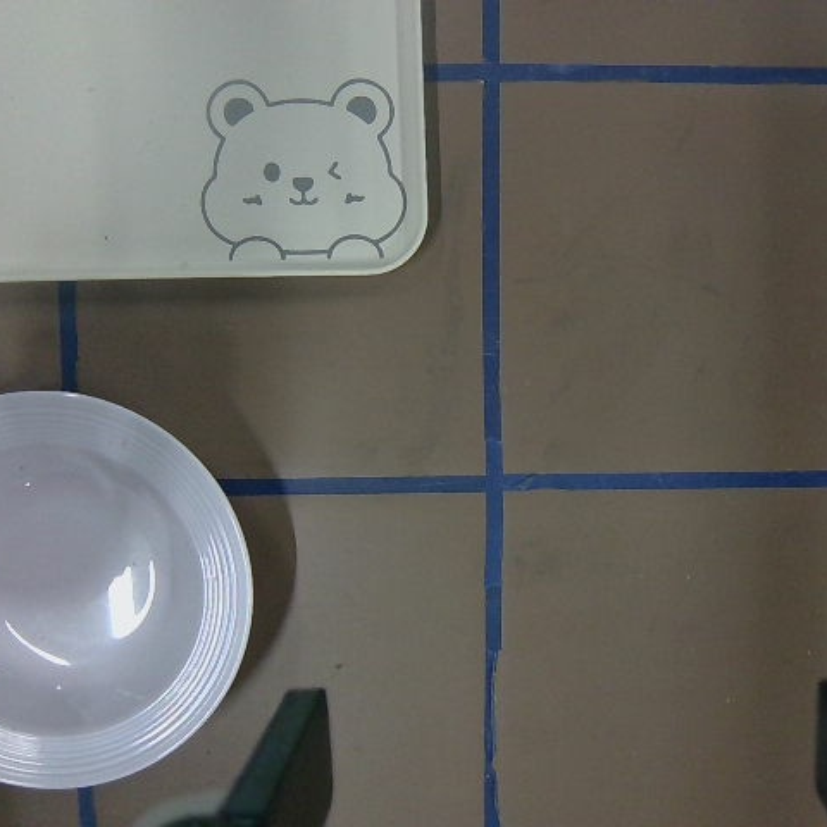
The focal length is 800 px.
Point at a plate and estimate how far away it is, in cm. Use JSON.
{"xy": [104, 576], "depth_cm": 46.7}
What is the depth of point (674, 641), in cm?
49.2
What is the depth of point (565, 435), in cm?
48.0
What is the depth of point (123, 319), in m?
0.46
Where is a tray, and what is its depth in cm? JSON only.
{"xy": [147, 138], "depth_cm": 45.3}
